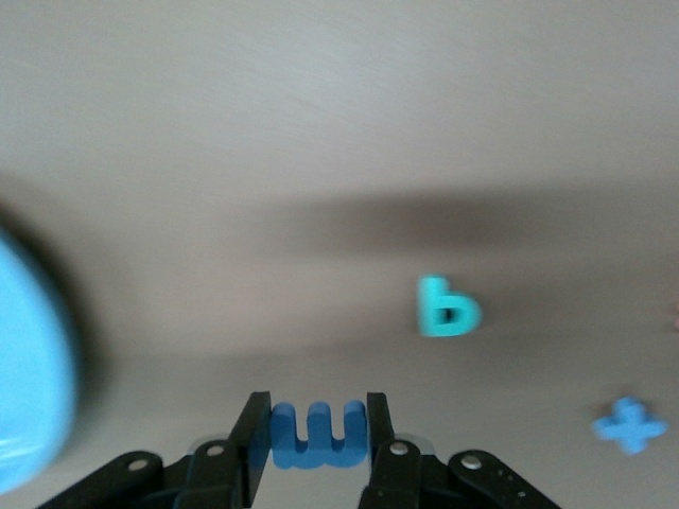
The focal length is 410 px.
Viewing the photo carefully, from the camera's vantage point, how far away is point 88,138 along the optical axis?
20.2 centimetres

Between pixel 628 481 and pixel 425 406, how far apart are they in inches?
4.76

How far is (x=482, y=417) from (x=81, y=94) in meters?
0.26

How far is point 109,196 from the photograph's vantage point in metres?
0.21

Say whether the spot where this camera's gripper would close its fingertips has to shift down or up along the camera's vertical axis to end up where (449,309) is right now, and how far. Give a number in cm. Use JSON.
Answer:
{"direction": "up", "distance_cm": 3.7}

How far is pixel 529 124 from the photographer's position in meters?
0.18

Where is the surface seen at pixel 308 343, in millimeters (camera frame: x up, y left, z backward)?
(-45, 19, -222)

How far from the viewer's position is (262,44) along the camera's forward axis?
0.18 metres

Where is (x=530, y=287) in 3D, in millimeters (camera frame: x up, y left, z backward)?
(-14, -93, -202)

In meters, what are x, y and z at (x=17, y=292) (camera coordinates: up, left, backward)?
(-0.018, 0.175, -0.219)

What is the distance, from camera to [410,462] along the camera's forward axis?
0.359 feet

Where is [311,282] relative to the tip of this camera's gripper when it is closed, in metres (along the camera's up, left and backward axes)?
(0.050, 0.006, -0.047)

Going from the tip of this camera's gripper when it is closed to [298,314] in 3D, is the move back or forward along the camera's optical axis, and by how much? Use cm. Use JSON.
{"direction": "forward", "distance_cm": 5.3}

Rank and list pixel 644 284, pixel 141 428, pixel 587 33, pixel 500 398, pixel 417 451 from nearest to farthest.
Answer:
pixel 417 451 < pixel 587 33 < pixel 644 284 < pixel 500 398 < pixel 141 428

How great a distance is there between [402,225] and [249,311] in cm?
9.2

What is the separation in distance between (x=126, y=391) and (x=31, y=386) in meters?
0.05

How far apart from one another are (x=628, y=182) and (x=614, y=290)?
0.169 ft

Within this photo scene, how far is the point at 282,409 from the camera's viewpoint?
15.1cm

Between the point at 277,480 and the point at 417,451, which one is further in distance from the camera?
the point at 277,480

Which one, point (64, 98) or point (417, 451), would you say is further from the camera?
point (64, 98)

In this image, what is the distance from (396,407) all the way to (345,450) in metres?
0.09

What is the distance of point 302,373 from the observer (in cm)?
22.7

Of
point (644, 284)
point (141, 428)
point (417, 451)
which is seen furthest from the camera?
point (141, 428)

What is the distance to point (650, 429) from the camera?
0.692 ft

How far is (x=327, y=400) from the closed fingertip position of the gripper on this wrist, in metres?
0.07

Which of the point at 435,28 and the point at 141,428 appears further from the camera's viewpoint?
the point at 141,428

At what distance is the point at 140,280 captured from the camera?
0.22 metres
